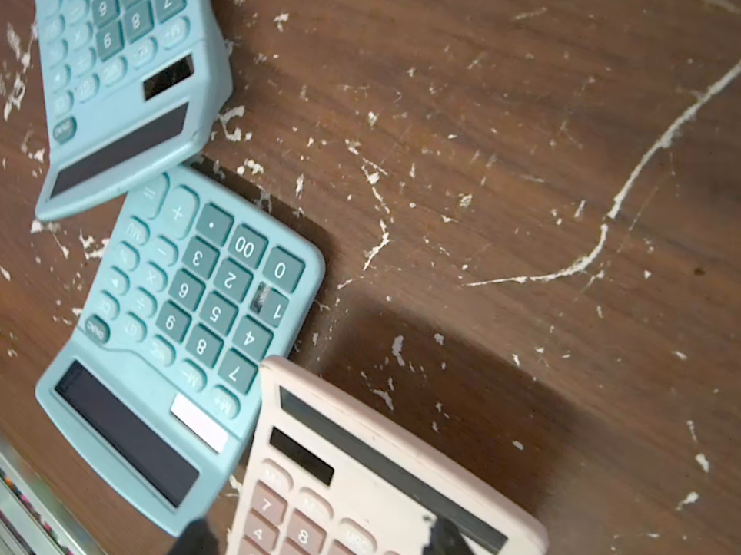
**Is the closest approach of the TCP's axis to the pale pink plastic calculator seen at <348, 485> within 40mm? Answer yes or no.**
No

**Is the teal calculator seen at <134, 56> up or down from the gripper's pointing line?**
up

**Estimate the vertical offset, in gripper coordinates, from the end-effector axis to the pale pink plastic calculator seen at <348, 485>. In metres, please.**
down: 0.082

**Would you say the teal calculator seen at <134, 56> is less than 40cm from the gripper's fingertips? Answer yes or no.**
Yes

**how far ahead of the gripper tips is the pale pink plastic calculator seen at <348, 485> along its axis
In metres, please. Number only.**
0.087

